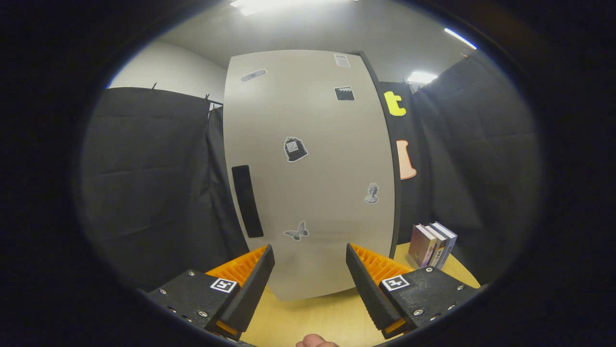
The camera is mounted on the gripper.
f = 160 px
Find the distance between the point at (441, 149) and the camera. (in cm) The point at (441, 149) sits about 80.2 cm away.
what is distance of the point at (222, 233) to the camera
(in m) It's about 0.925 m away.
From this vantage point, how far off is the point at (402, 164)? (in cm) Somewhere near 94.2 cm.
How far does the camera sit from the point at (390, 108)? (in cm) About 96.5 cm from the camera.
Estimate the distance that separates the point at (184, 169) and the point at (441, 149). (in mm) It comes to 1745 mm.
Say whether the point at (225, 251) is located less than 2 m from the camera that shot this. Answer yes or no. yes
